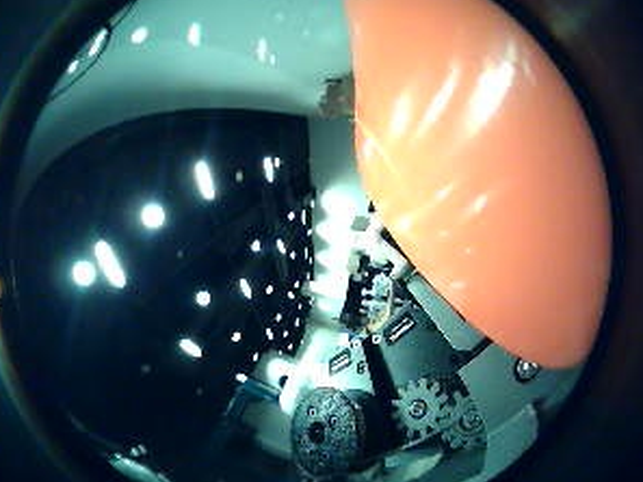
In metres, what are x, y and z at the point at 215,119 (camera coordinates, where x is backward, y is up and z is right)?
(-2.435, 2.499, -2.146)

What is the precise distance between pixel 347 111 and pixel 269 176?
2776 millimetres

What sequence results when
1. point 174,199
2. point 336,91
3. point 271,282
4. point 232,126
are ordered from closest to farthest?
point 336,91 < point 174,199 < point 232,126 < point 271,282

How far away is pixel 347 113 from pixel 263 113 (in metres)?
3.28

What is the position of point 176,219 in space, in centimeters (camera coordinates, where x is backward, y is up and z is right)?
(-223.3, 37.8, -254.5)

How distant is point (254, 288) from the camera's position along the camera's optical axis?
14.382 ft

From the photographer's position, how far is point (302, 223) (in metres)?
6.44

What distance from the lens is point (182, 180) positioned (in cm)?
220.4

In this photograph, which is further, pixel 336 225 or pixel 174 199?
pixel 336 225

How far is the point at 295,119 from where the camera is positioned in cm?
481.7

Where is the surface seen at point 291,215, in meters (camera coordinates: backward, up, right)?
(-5.491, 0.888, -1.029)

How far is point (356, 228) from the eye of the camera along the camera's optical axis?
5917 mm

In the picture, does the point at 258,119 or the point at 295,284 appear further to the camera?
the point at 295,284

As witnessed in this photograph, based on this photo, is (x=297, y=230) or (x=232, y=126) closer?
(x=232, y=126)

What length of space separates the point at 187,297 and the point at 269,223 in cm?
282.4

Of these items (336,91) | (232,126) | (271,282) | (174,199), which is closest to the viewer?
(336,91)

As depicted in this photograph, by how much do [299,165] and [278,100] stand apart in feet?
9.73

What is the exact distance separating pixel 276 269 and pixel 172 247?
3.39 meters

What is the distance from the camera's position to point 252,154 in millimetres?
3585

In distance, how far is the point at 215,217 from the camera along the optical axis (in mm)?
3011

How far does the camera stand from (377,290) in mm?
1745

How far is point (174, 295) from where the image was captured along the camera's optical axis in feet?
7.43

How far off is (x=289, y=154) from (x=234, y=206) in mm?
2693
